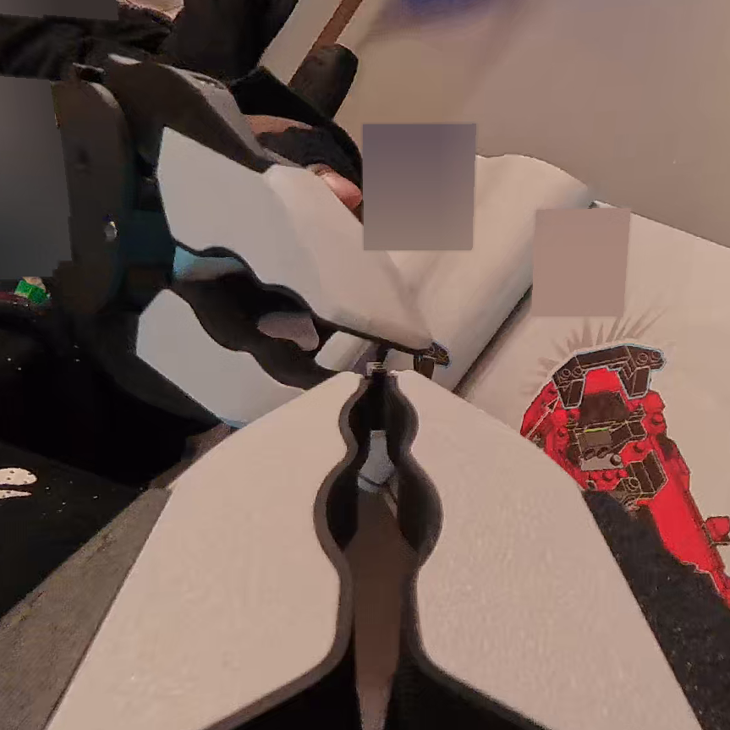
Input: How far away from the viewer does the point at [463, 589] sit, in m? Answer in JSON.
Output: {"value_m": 0.078}
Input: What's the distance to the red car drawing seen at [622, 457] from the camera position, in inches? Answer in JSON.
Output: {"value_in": 6.8}
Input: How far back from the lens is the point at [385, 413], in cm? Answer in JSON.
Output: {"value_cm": 12.5}
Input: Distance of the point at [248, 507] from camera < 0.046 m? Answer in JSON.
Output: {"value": false}
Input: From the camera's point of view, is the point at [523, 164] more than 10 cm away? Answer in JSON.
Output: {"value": true}
